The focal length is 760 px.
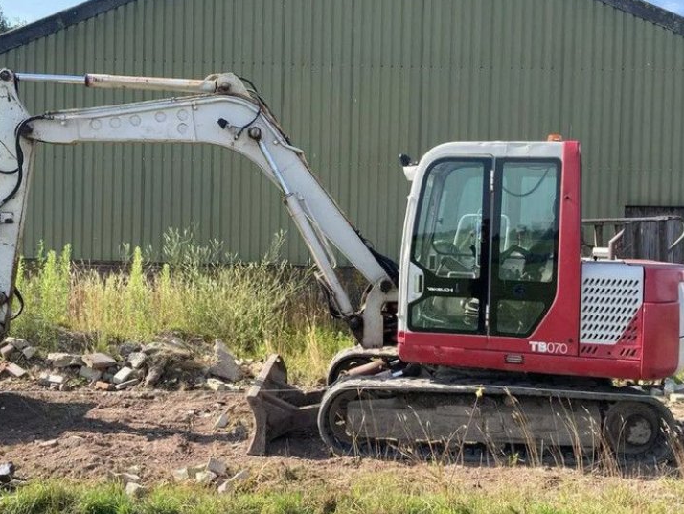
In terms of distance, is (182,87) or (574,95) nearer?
(182,87)

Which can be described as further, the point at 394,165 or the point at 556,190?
the point at 394,165

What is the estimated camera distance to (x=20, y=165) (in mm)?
7177

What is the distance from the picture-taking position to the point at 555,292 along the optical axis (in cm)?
602

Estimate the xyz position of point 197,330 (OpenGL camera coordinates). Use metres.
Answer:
(-2.01, -1.02, -10.62)

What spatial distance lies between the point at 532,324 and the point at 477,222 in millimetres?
928

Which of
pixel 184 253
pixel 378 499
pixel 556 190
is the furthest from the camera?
pixel 184 253

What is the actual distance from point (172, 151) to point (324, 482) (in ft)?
30.0

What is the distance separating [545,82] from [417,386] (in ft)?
27.9

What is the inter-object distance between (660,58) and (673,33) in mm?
478

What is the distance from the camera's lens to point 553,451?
6231mm

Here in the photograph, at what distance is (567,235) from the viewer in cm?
599

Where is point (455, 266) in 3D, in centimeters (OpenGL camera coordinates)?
(93, -7, -619)

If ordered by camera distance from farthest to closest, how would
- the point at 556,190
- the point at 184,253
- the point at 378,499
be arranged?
the point at 184,253 → the point at 556,190 → the point at 378,499

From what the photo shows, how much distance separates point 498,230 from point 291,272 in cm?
728

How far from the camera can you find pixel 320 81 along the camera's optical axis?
13.3 meters

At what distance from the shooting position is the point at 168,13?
13389 mm

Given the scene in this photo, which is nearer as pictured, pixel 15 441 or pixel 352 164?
pixel 15 441

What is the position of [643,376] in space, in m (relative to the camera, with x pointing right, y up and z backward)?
(2.39, -0.95, -5.97)

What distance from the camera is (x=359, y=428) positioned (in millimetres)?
6379

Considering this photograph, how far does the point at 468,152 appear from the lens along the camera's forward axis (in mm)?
6231

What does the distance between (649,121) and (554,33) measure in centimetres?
223

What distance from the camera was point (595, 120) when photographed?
13032 mm
